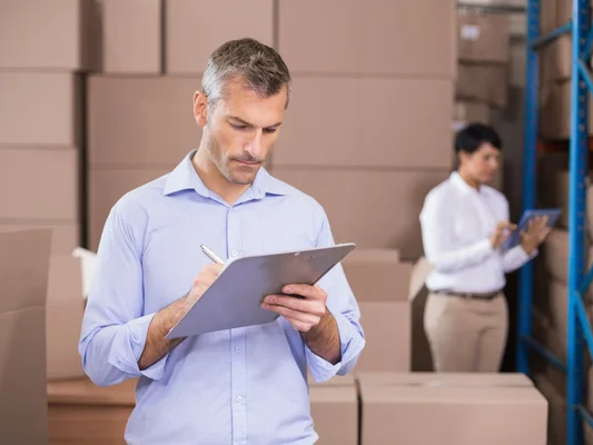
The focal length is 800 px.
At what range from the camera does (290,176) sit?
3.40m

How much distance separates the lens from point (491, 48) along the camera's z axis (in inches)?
154

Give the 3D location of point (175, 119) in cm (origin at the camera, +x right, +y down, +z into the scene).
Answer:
(-51, -44, 338)

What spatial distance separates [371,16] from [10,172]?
166 cm

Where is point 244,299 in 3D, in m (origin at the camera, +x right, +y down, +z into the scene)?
(-0.08, 0.12, 1.22)

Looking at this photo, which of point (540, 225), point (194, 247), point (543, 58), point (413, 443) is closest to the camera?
point (194, 247)

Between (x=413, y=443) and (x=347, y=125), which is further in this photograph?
(x=347, y=125)

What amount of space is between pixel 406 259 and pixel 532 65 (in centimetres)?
117

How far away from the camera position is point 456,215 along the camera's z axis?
10.6ft

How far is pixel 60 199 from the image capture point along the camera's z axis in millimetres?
3365

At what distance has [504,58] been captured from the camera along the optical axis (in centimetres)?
395

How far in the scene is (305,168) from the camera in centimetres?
339

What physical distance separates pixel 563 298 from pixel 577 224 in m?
0.52

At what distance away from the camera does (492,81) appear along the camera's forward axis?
398cm

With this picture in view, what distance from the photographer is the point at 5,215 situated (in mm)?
3341

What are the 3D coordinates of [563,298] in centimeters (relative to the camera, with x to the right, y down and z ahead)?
(113, 32, 337)

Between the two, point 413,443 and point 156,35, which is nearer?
point 413,443

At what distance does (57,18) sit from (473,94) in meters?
2.01

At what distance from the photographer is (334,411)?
2.07 m

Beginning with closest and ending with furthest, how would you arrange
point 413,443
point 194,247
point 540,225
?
point 194,247 < point 413,443 < point 540,225

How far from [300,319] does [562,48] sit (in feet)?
8.56

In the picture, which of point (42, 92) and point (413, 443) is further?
point (42, 92)

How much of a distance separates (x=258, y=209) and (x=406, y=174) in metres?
2.07
